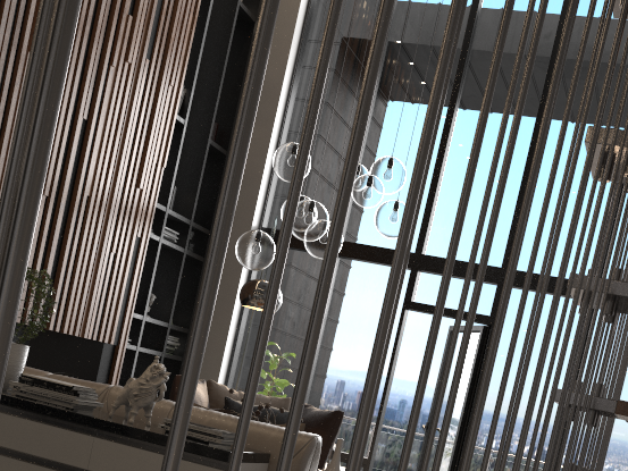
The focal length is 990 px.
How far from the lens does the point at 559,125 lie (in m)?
9.76

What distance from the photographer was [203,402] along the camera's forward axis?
7.96m

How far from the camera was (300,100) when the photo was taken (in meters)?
10.7

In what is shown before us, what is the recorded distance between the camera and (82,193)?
314 inches

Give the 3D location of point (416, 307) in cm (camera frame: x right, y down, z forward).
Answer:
(99, 69, 971)

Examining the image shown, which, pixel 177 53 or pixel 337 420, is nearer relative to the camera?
pixel 337 420

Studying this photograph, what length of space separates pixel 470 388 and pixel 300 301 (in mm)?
1981

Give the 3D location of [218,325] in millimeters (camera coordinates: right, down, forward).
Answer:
(-973, 903, 10172)

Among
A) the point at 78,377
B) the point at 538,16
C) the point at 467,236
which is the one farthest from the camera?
the point at 467,236

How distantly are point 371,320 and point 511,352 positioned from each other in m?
8.94

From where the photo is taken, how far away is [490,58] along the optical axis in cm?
1013

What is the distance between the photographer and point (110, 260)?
8.43 meters

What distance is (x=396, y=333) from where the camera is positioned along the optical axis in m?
9.71

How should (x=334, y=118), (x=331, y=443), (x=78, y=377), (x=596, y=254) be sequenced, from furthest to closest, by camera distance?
(x=334, y=118), (x=78, y=377), (x=331, y=443), (x=596, y=254)

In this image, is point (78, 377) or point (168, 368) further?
point (168, 368)

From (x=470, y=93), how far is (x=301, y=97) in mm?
1745

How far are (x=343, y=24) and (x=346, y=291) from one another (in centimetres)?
270

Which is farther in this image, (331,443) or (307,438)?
(331,443)

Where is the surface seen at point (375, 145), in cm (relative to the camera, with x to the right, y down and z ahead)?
(61, -86, 1032)

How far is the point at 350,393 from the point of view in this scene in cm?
983

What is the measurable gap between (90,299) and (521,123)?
4.43 m

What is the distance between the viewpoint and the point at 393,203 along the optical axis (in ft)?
20.6

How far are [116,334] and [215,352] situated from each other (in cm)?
165
